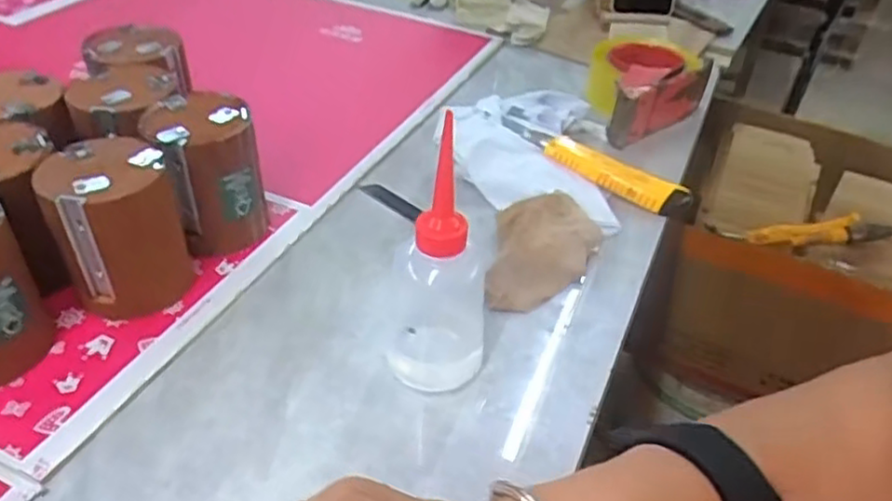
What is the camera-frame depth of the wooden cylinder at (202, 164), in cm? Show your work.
Opposite edges: (179, 94), (246, 249)
True size across the view: about 12.7 cm
Apparent size = sqrt((246 - 179)^2 + (249 - 94)^2) = 169 px
Focal length: about 690 px
Depth = focal length * true size / apparent size = 690 * 12.7 / 169 = 51.9 cm
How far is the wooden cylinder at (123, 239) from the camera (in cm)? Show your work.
Opposite edges: (86, 140), (144, 315)
True size across the view: about 12.6 cm
Apparent size = sqrt((144 - 86)^2 + (315 - 140)^2) = 184 px
Depth = focal length * true size / apparent size = 690 * 12.6 / 184 = 47.2 cm
